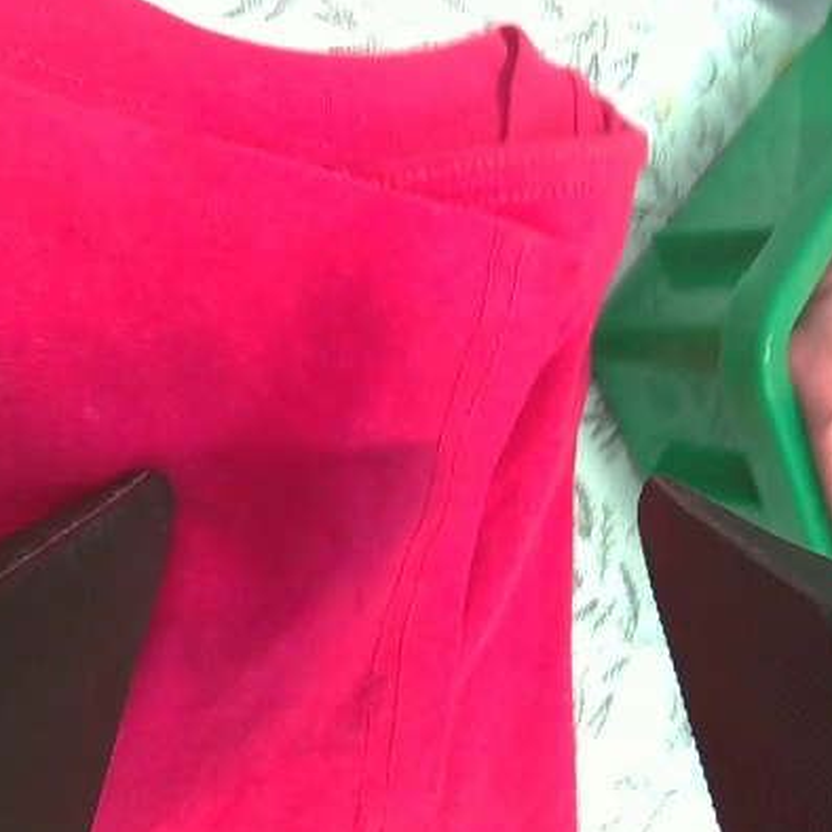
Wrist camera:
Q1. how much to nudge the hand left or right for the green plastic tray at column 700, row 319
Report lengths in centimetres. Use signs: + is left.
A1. -7.7

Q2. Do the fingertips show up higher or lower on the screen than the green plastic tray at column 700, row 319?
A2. lower

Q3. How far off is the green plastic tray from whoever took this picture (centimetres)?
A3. 21.2

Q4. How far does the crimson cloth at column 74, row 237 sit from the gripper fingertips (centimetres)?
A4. 6.8

